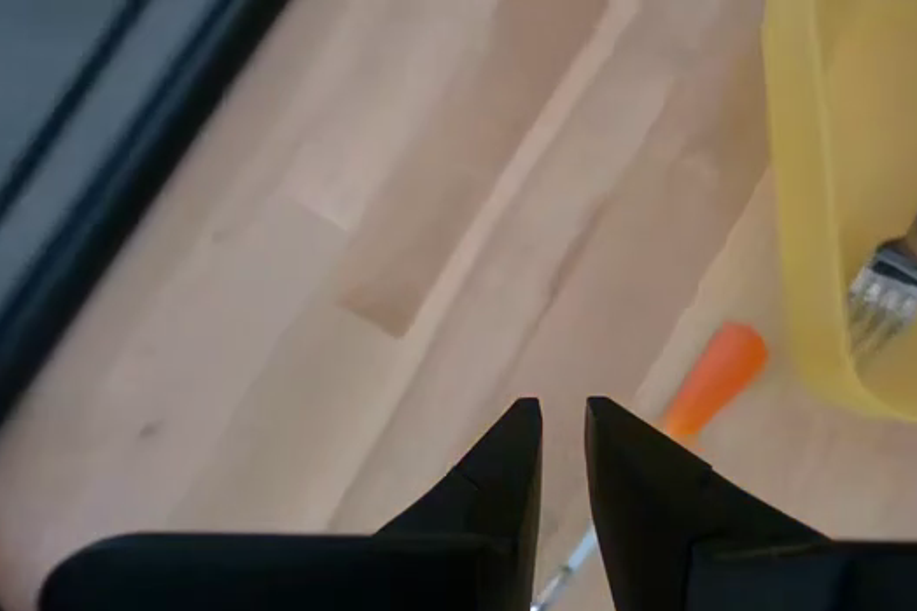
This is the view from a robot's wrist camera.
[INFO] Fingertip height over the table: 11.6 centimetres.
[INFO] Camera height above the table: 22.7 centimetres.
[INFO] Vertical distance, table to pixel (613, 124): 0.0 centimetres.
